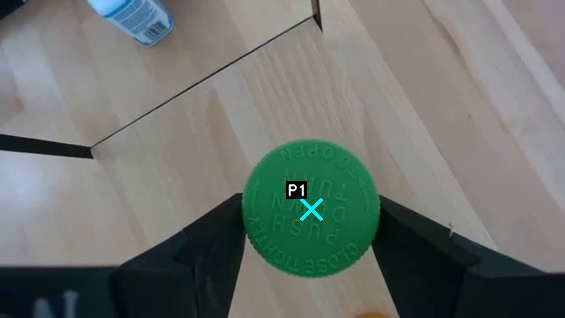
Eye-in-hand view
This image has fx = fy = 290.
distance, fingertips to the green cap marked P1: 21 millimeters.
